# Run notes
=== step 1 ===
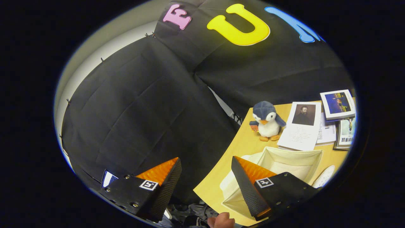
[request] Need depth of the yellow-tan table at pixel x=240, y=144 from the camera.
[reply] 62 cm
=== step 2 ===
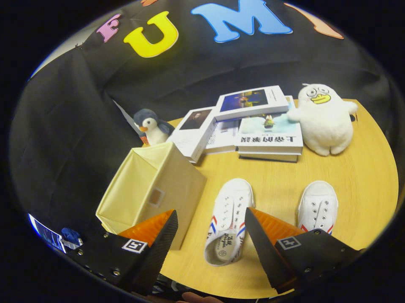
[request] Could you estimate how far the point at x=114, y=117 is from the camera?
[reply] 99 cm
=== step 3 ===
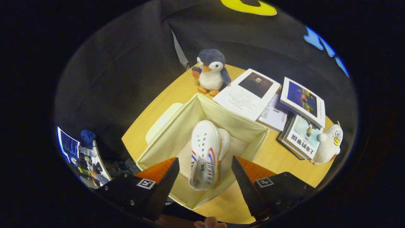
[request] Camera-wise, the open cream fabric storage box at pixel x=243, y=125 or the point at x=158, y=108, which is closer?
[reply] the open cream fabric storage box at pixel x=243, y=125
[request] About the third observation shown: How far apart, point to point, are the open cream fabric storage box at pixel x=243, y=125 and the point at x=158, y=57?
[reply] 94 cm
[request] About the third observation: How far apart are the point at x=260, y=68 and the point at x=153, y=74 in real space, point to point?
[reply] 87 cm
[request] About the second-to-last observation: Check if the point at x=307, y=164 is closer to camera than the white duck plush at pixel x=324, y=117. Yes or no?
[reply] no
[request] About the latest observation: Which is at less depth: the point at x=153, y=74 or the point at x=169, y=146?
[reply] the point at x=169, y=146
